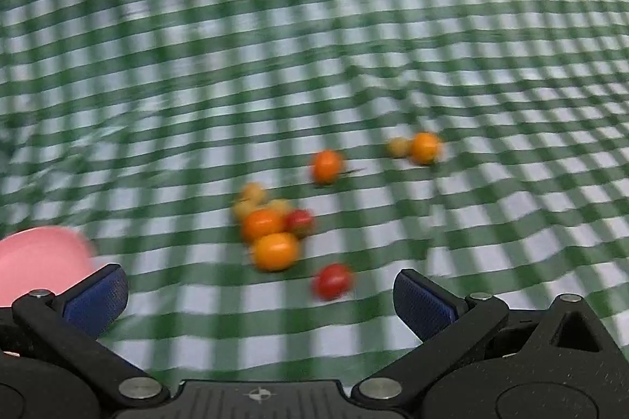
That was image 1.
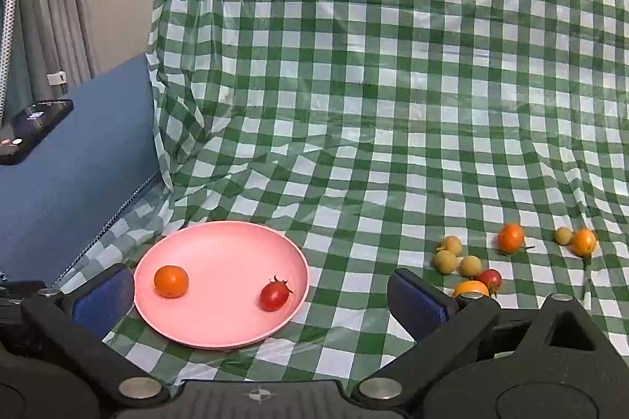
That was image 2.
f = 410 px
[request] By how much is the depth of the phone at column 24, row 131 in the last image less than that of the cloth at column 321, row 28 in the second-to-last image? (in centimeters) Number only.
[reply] 24.1
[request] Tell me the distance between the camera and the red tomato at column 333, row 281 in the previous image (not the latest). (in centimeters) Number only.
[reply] 38.2
